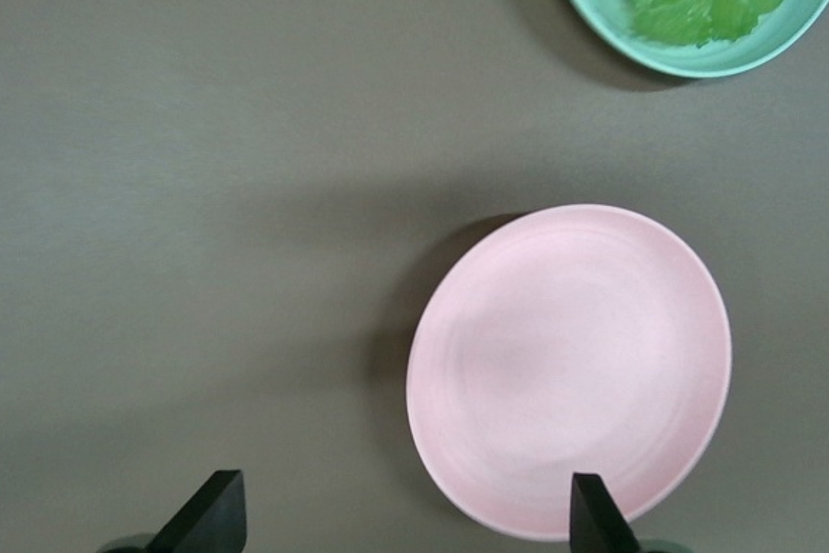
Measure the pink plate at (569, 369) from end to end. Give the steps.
Actual size ≈ 19.9 cm
Edge pixels: (408, 420), (728, 320)
Size in the image = √((728 - 408)² + (420 - 320)²) = 335 px
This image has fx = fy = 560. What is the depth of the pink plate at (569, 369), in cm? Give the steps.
Distance from the camera = focal length × actual size / size in the image = 560 × 19.9 / 335 = 33.3 cm
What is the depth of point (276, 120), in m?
0.280
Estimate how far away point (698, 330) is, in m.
0.341
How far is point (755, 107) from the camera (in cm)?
34.7
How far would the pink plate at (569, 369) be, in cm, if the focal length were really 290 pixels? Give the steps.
Distance from the camera = focal length × actual size / size in the image = 290 × 19.9 / 335 = 17.2 cm
